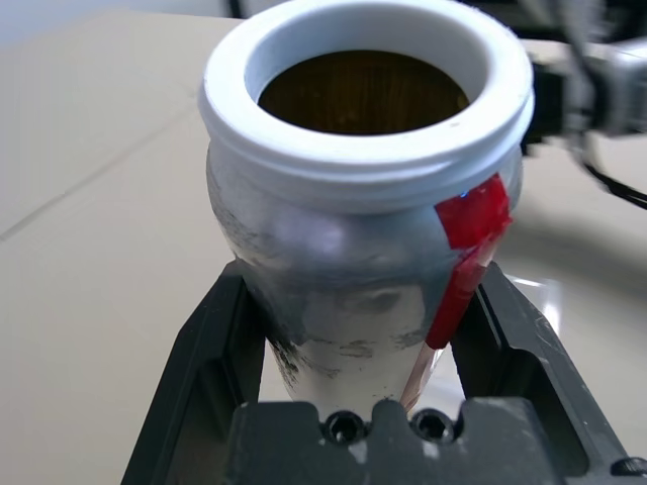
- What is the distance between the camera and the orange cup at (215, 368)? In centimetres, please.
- Can't see any orange cup.
- Compute the depth of the bottle at (364, 212) in camera coordinates. In centimetres, please.
- ~5.8 centimetres.
- The point at (5, 217) or the point at (86, 153), farther from camera?
- The point at (86, 153).
- Say which is more distant from the camera: the point at (106, 290) or the point at (58, 203).
- The point at (58, 203).
